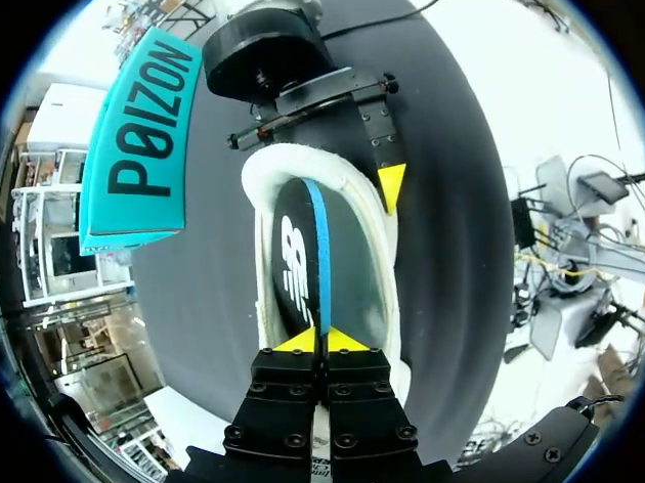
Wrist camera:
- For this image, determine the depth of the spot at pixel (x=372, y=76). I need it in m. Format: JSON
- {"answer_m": 0.111}
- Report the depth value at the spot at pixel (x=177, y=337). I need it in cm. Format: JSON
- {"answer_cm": 31.9}
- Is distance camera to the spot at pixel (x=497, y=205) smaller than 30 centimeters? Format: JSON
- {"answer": true}
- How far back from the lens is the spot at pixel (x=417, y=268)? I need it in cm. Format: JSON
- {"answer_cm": 17.1}
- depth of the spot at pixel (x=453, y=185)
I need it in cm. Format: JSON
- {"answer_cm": 15.6}
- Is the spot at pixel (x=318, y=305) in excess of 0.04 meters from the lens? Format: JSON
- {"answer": true}
